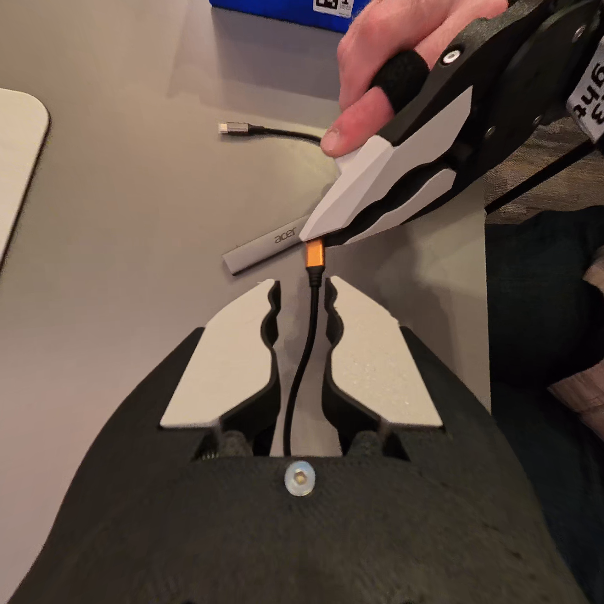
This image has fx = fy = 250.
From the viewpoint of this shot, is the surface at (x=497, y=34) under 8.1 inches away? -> yes
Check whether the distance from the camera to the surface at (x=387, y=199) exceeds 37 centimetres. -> no
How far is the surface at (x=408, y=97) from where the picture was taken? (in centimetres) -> 12.8
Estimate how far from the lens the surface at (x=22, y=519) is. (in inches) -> 7.7
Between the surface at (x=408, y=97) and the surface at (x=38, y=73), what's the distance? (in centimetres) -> 35.9
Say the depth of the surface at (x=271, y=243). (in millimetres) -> 237
